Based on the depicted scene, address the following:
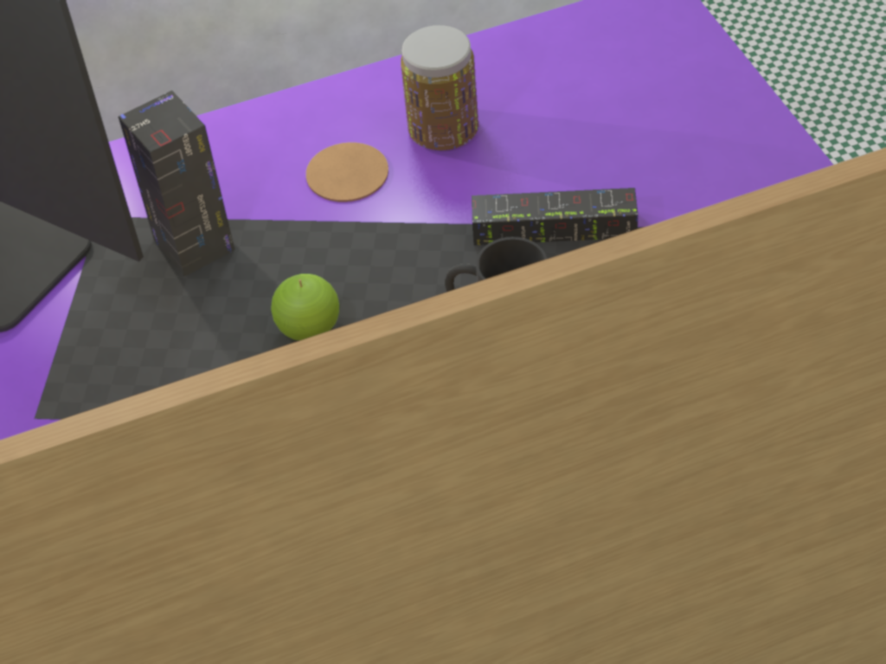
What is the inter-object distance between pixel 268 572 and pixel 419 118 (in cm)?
78.0

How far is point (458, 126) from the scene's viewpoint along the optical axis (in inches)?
75.08

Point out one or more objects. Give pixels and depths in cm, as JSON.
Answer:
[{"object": "coaster", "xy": [347, 172], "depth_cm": 191.8}]

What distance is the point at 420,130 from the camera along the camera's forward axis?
1.915 m

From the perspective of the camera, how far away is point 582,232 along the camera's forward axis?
1815mm

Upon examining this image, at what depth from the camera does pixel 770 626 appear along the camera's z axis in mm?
1666

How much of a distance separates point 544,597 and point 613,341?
1.091 ft

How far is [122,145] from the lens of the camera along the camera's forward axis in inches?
78.03

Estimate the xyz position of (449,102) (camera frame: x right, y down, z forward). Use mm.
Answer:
(8, -267, 1874)

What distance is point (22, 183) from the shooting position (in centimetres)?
168.6

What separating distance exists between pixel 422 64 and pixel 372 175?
0.494 feet

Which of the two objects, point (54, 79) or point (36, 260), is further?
point (36, 260)

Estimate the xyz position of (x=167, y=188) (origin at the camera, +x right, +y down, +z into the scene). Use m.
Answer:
(-0.295, -0.153, 1.730)

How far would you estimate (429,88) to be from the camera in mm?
1858

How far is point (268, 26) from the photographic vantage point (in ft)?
7.221

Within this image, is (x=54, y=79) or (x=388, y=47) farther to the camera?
(x=388, y=47)

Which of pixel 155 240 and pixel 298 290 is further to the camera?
pixel 155 240

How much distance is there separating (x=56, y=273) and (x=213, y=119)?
0.991 ft
